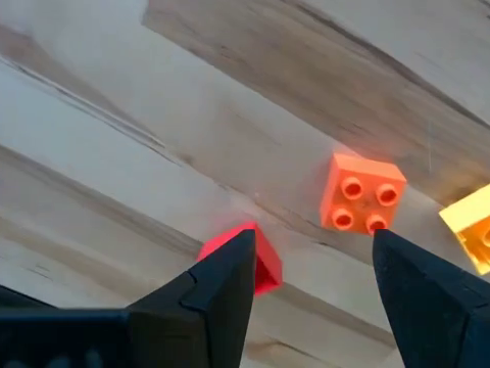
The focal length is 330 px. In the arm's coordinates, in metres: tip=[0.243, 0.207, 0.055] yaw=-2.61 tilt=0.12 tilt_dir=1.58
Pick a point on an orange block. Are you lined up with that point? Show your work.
Orange block: at (363, 192)
Spot straight below the gripper: (315, 165)
Offset right in the image ≈ 0.022 m
Offset up in the image ≈ -0.005 m
Image right, in the arm's axes = (cos(yaw), sin(yaw)) = (cos(-2.61), sin(-2.61)) = (-0.862, -0.507)
Image up, in the arm's axes = (-sin(yaw), cos(yaw)) = (0.507, -0.862)
Move = offset right × image right + offset up × image up = 0.022 × (-0.862, -0.507) + (-0.005) × (0.507, -0.862) = (-0.021, -0.007) m
New position = tip + move = (0.243, 0.207) + (-0.021, -0.007) = (0.222, 0.200) m
Length of the move = √((-0.021)² + (-0.007)²) = 0.022 m
Lined up (within 0.02 m)? 0.022 ≥ 0.02, so no
